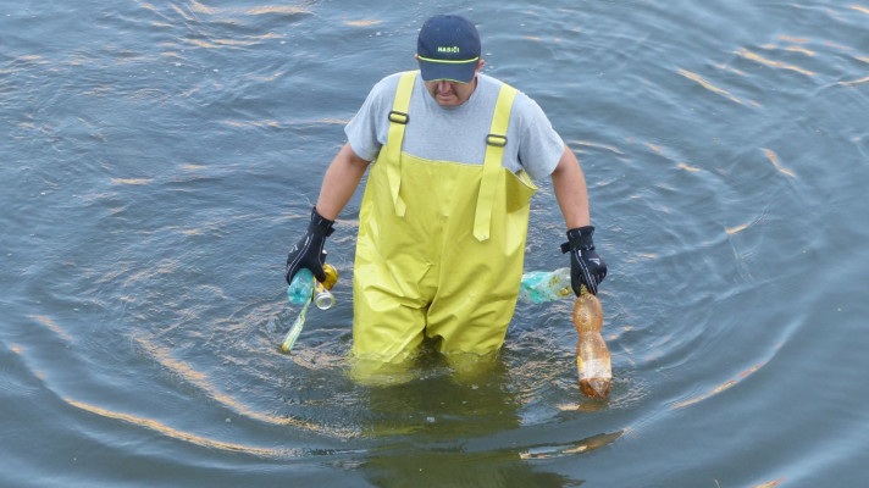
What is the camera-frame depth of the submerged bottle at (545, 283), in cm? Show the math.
Opposite edges: (519, 289), (570, 283)
Actual size parallel to the image plane ~ 27.8 cm
Size in pixels = sqrt((570 - 519)**2 + (289 - 283)**2) = 51 px
Focal length ~ 2290 px
Distance = focal length * actual size / size in pixels = 2290 * 27.8 / 51 = 1248.3 cm
